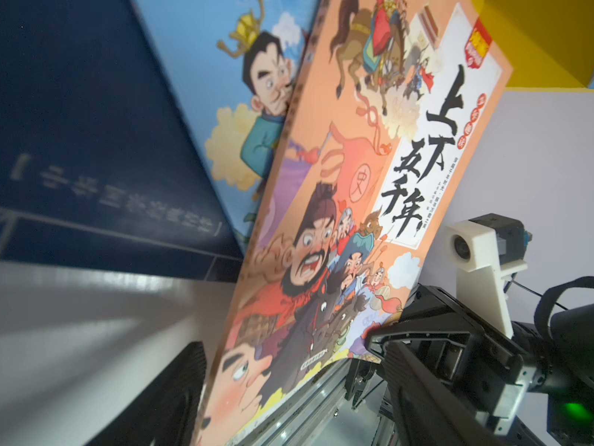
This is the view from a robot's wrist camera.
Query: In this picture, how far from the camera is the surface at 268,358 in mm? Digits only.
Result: 124
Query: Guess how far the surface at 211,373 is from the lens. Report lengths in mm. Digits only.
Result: 99
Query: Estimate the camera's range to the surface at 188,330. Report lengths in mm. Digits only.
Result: 107
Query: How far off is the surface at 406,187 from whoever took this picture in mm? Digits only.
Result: 148
